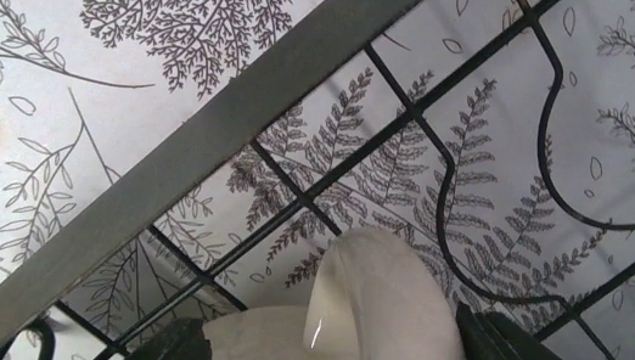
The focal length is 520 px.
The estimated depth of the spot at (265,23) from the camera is 14 centimetres.
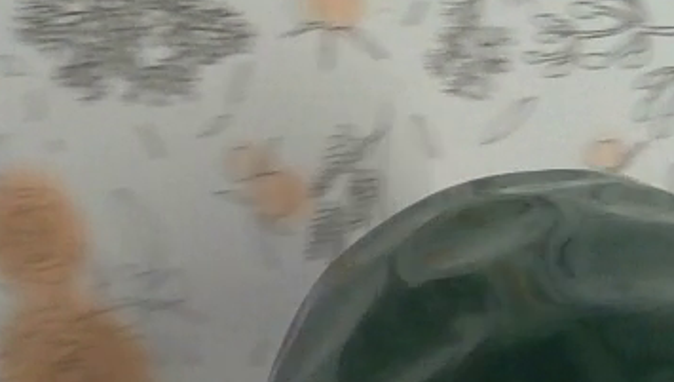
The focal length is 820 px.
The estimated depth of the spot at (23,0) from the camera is 20 centimetres.
